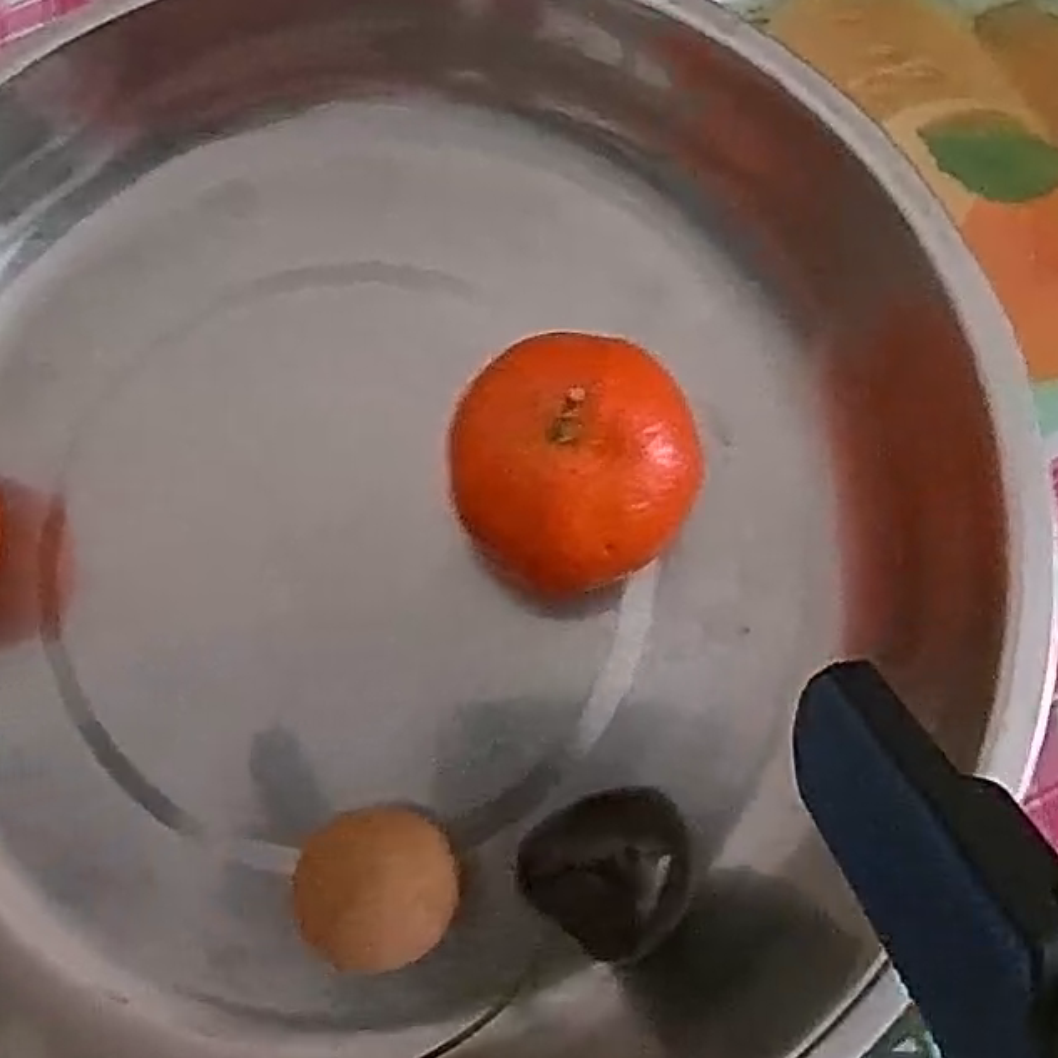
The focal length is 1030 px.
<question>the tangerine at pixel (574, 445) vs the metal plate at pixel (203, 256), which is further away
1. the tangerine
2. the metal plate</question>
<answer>2. the metal plate</answer>
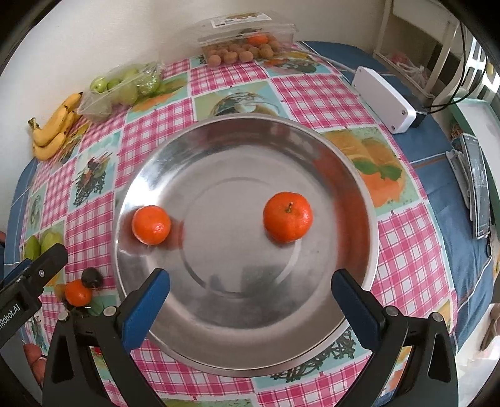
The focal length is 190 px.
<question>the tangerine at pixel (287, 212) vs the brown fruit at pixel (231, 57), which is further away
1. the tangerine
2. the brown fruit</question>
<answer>2. the brown fruit</answer>
